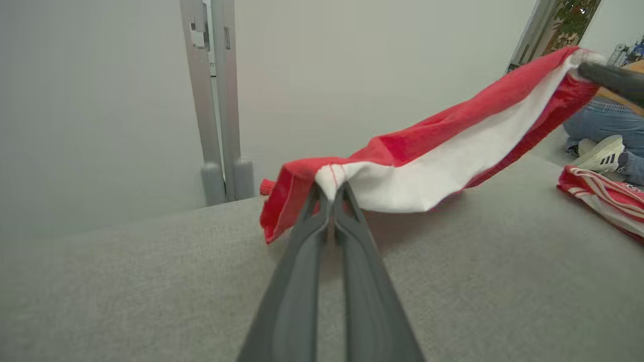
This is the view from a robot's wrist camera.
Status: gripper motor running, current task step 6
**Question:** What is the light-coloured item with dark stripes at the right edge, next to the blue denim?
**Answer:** A shoe

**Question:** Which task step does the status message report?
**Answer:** The status message reports task step 6.

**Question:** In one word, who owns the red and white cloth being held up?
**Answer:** Unknown

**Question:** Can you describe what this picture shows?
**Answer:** A gripper holds one end of a red and white piece of fabric above a grey surface while another dark tool holds the other end, with a pale wall behind and part of a person at the right.

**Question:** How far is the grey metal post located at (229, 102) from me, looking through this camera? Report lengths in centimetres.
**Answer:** ~46.2cm

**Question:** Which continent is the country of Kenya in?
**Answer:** Kenya is in Africa.

